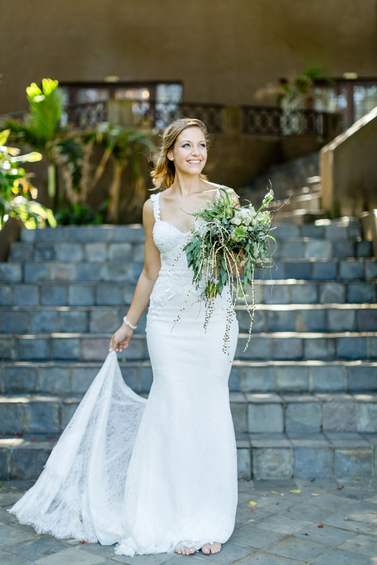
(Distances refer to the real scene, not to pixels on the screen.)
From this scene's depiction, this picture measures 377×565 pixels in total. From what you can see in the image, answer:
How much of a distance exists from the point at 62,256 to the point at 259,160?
8001 millimetres

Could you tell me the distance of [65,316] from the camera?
477 cm

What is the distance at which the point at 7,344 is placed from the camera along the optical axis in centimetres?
452

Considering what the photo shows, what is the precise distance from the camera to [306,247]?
5.69 meters

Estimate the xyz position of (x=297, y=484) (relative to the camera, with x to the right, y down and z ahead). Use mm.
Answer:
(678, 1255, 3477)

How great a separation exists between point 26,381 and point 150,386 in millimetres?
925

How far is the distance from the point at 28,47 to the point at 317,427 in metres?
12.7

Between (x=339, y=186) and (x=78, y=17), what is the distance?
32.6 feet

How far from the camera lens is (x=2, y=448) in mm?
3549

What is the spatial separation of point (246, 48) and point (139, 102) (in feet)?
13.5

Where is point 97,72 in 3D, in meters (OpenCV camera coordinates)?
(-2.30, -5.33, 14.23)

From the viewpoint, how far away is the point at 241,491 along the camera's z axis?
3.40 meters

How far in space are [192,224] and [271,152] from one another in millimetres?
10416

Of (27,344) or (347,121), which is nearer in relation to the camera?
(27,344)

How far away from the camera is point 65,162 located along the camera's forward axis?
803 cm

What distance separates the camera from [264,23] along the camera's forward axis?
14.3m

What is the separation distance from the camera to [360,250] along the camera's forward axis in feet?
18.6

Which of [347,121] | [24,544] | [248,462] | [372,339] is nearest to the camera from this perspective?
[24,544]

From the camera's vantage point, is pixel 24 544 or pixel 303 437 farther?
pixel 303 437

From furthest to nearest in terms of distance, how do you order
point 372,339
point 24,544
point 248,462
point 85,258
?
1. point 85,258
2. point 372,339
3. point 248,462
4. point 24,544

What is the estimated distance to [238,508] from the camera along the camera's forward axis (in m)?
3.15

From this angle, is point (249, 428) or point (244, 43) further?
point (244, 43)

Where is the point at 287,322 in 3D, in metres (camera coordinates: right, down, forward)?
(0.83, 0.33, 4.70)
